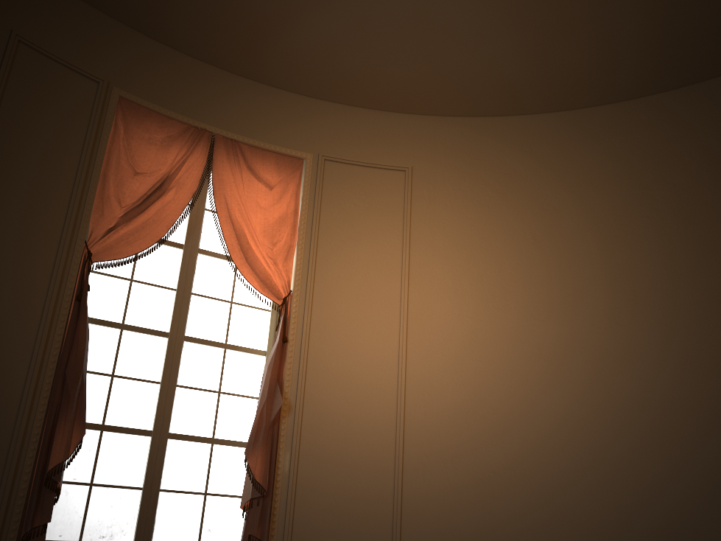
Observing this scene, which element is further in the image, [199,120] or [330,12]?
[199,120]

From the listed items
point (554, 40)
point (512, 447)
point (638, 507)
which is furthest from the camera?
point (554, 40)

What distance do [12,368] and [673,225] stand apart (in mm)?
4072

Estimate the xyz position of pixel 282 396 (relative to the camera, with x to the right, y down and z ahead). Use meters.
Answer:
(-0.49, 0.80, 4.12)

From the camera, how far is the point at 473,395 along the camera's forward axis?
4232 millimetres

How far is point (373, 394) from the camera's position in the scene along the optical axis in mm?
4231

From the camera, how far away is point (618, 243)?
442 centimetres

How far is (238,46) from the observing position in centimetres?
459

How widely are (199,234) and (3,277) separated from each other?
128 cm

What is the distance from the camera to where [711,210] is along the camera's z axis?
4224 millimetres

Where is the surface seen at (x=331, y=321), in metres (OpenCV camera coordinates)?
(-0.20, 0.34, 4.38)

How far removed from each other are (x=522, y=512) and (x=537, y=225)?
1.98 m

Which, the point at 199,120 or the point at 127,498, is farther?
the point at 199,120

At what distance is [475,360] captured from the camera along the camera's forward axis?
433cm

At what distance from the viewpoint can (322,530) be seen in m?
3.86

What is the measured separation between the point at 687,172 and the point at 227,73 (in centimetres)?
330

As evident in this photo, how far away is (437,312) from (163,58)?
8.38 ft

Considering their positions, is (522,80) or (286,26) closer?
(286,26)

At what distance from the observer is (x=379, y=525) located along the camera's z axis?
12.8 ft

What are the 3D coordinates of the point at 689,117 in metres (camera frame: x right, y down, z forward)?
(2.30, -1.07, 4.55)

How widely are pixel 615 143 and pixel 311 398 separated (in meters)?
2.83

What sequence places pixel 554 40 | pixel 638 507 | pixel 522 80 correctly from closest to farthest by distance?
1. pixel 638 507
2. pixel 554 40
3. pixel 522 80

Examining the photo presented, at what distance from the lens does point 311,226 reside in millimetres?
4622
